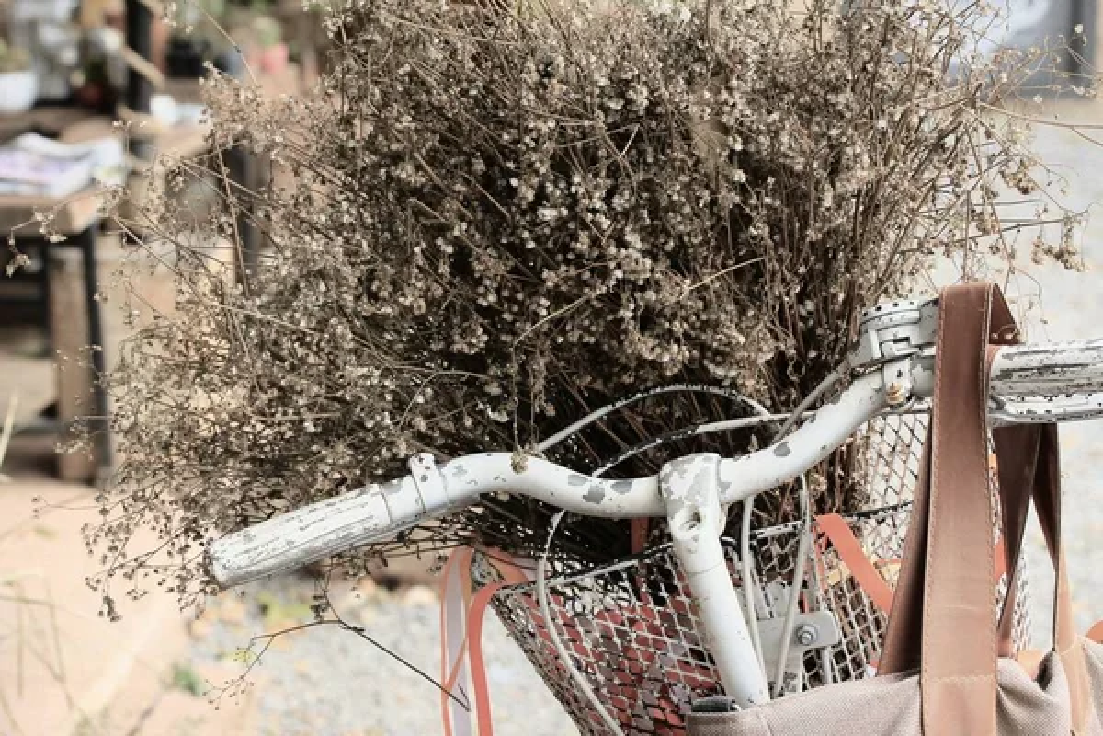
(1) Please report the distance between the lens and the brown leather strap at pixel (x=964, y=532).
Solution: 112.1 cm.
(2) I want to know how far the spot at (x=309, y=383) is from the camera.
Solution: 121.1 cm.
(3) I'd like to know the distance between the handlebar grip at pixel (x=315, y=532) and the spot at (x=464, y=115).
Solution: 24.6 cm.
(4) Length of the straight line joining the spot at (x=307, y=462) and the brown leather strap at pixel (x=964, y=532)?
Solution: 37.7 cm.
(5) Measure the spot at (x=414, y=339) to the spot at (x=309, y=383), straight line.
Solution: 6.9 cm.
